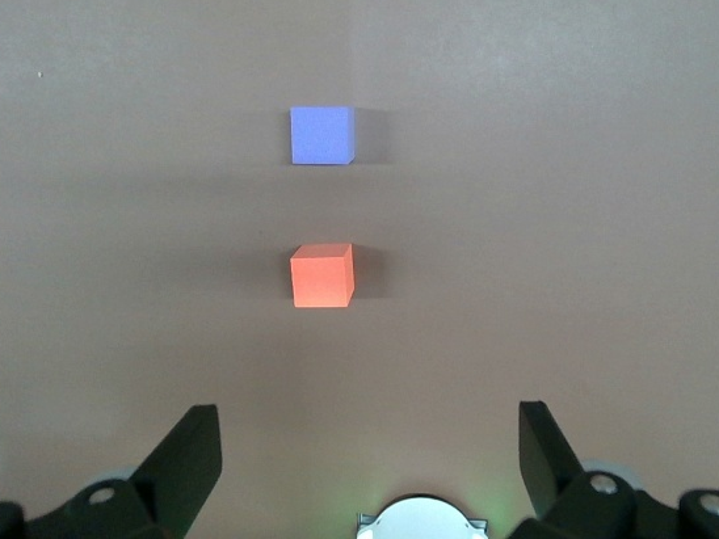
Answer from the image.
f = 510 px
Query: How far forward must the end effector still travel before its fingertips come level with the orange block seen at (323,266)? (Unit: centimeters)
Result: Around 41.1 centimeters to go.
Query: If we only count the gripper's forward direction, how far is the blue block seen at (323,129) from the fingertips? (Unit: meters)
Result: The blue block seen at (323,129): 0.387 meters.
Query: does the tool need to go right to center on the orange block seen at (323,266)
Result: no
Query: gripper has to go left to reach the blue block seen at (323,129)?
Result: yes
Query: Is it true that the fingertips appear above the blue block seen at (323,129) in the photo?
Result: No.
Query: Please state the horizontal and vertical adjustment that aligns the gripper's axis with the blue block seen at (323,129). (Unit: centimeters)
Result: Move the gripper 7.0 centimeters to the left and 11.8 centimeters up.
